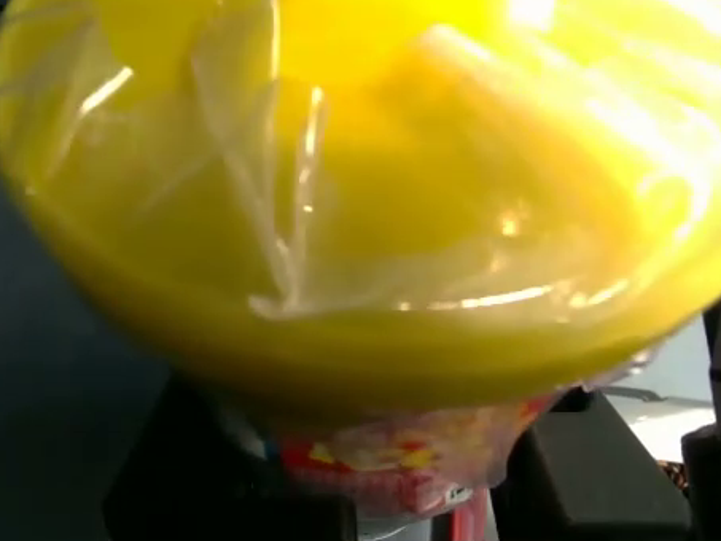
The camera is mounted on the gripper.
Input: Can you measure point x=42, y=425 to point x=140, y=366? (in mm)
Output: 48 millimeters
Input: Depth reading at point x=37, y=400? (in mm)
Output: 226 millimeters
Input: Is point x=11, y=339 nearer to the camera than point x=16, y=511, or the other way round?
Output: point x=16, y=511
Input: How far off is point x=140, y=366 from whoever took this picture? (in mm)
Output: 238 millimeters
Input: How far away does point x=7, y=430 sit from the point where this was shot? (in mm)
Output: 219 millimeters
Input: I need the actual distance from point x=94, y=339 to point x=37, y=400, not the on-screen one. (in mm)
Output: 36 millimeters
Input: What is the depth value of point x=94, y=339? (in mm)
Output: 243 millimeters
